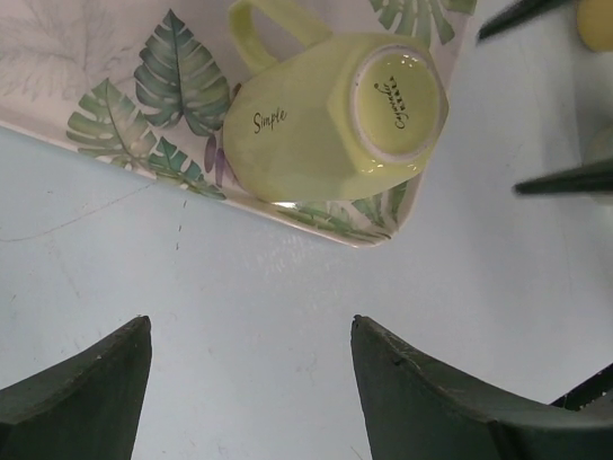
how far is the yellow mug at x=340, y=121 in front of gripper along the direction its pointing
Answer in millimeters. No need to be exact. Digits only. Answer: 79
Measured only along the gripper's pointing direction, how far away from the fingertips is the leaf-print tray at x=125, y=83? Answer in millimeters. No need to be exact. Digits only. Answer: 159
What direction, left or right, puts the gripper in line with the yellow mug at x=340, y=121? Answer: right
